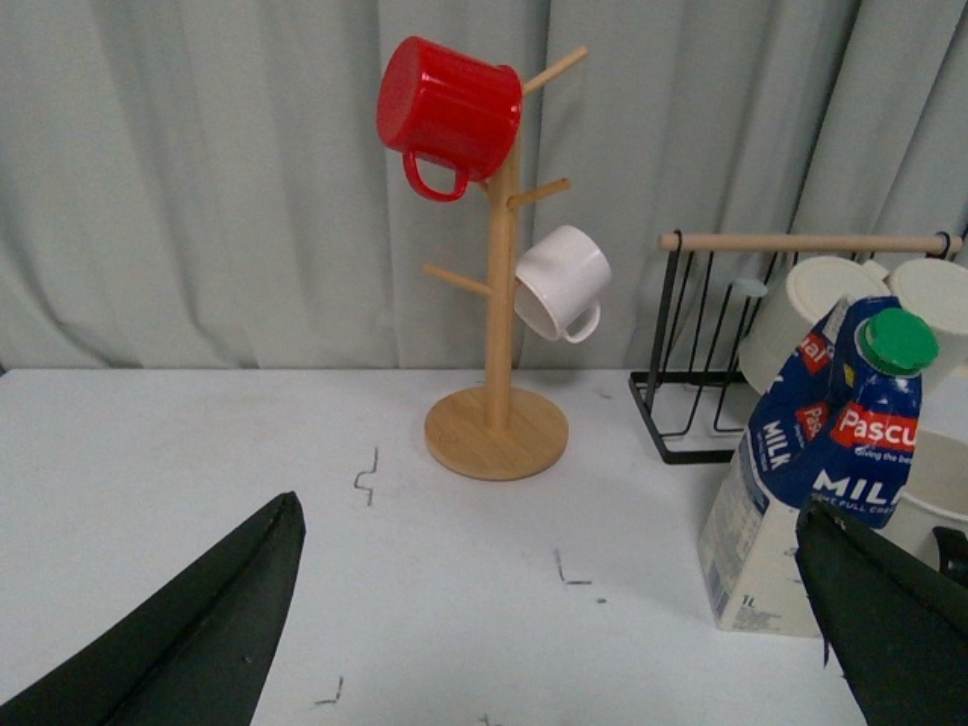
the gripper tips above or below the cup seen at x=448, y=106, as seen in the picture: below
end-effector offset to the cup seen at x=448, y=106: 3 cm left, then 3 cm up, then 30 cm forward
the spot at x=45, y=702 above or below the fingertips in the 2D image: below
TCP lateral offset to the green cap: 18 cm right
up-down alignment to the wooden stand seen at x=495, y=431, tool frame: 24 cm down
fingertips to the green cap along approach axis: 16 cm
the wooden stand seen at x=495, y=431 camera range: 52 cm
